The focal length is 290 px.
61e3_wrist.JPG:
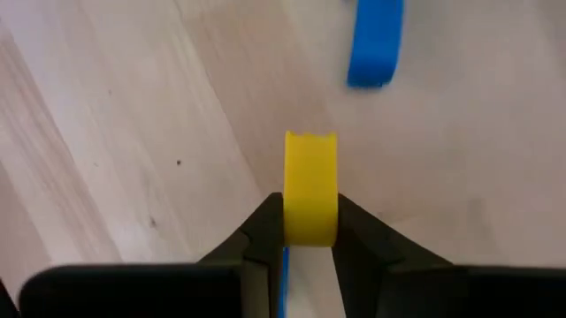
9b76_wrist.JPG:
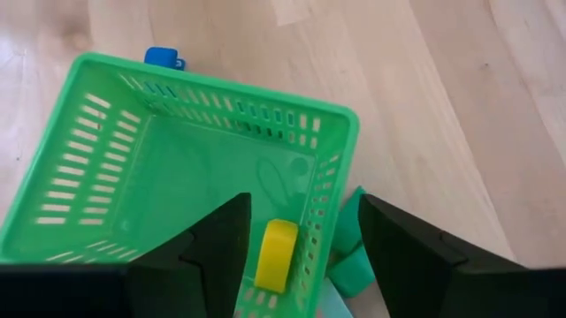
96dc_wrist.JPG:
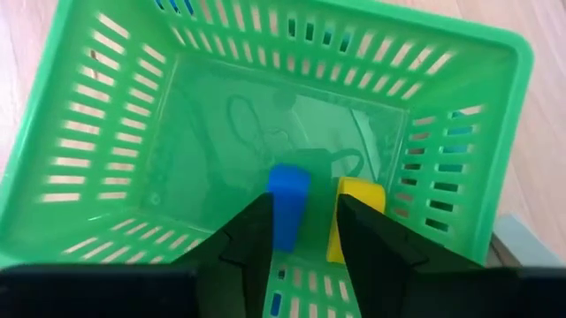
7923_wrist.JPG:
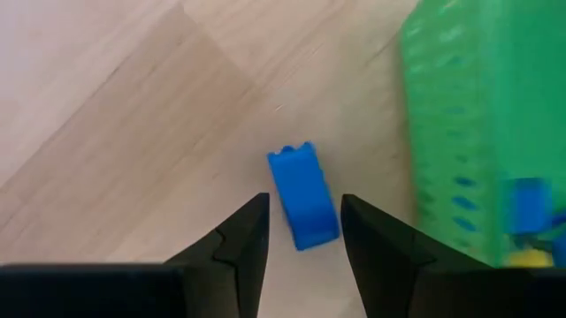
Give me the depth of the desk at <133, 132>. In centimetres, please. 10.8
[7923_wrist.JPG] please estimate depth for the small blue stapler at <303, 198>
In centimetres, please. 10.3
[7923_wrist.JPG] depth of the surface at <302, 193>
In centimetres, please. 10.3
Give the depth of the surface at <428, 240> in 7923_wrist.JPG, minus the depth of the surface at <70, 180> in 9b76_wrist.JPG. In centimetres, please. -8.6
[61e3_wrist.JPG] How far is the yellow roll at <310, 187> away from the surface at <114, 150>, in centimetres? 11.7
